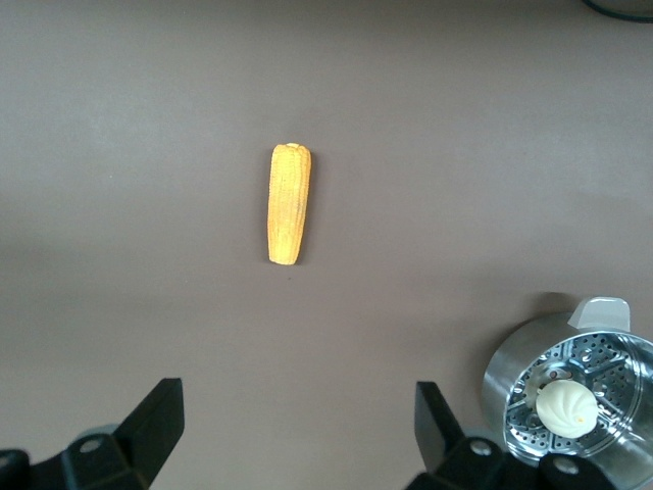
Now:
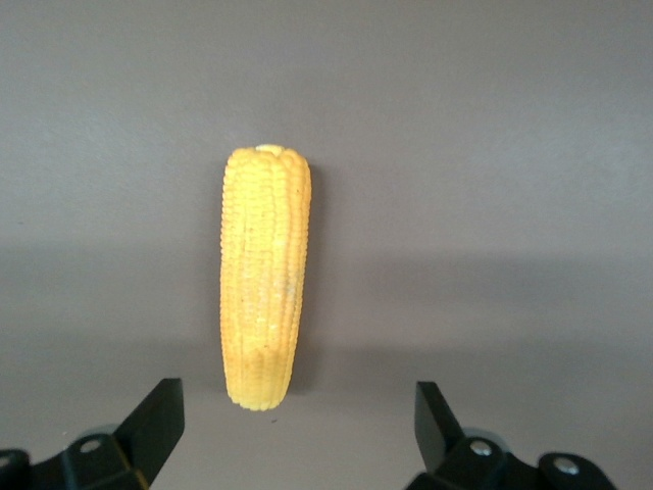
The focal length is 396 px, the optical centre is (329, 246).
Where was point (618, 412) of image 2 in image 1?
[459, 280]
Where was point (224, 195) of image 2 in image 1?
[272, 165]
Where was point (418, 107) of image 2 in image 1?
[363, 126]
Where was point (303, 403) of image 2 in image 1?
[304, 270]
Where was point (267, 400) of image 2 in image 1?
[288, 259]
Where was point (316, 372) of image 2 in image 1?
[311, 253]
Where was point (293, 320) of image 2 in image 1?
[301, 222]
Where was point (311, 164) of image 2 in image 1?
[311, 152]
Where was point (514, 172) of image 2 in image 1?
[409, 159]
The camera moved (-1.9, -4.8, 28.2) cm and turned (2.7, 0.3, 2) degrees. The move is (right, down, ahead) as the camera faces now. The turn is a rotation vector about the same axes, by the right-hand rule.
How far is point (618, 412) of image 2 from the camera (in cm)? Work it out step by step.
In image 1: (459, 280)
Lens distortion: small
Corrected for the turn = (459, 280) rotated by (-2.7, -0.3, -2) degrees = (459, 294)
Disparity in x = 459 - 618 = -159 px
Pixels from centre = 459 - 329 = 130 px
Depth = (focal length × move right - pixels from centre × move ahead) / disparity = (396 × (-1.9) - 130 × 28.2) / (-159) = (-752.4 - 3666) / (-159) = -4418.4 / (-159) = 27.8 cm
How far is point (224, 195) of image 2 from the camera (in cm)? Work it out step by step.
In image 1: (272, 165)
Lens distortion: small
Corrected for the turn = (272, 165) rotated by (-2.7, -0.3, -2) degrees = (268, 186)
Disparity in x = 268 - 224 = 44 px
Pixels from centre = 268 - 329 = -61 px
Depth = (focal length × move right - pixels from centre × move ahead) / disparity = (396 × (-1.9) - (-61) × 28.2) / 44 = (-752.4 - (-1720.2)) / 44 = 967.8 / 44 = 22.0 cm
